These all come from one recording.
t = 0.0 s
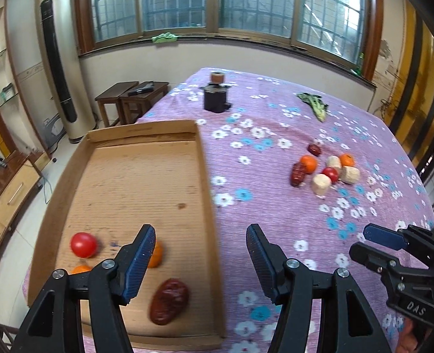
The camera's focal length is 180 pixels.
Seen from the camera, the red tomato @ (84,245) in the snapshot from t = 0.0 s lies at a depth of 14.5 centimeters.
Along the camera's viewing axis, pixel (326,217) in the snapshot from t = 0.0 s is 23.4 centimeters out.
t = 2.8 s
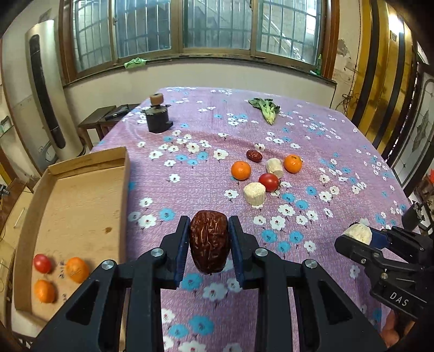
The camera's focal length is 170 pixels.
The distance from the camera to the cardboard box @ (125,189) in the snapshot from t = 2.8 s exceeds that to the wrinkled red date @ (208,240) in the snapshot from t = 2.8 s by 12.2 centimeters.
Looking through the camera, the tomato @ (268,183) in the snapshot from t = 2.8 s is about 24.7 centimeters away.
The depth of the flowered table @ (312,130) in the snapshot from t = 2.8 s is 42.9 centimeters.
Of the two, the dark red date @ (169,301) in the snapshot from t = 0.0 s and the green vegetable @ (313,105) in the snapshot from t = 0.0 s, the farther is the green vegetable.
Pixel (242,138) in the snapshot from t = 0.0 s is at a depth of 34.7 centimeters.
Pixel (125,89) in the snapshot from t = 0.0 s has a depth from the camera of 124.8 centimeters.
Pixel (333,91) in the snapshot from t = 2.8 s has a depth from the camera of 102.8 centimeters.
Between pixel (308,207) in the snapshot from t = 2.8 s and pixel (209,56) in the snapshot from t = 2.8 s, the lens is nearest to pixel (308,207) in the snapshot from t = 2.8 s.
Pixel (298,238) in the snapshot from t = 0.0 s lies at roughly 21.1 centimeters from the camera.
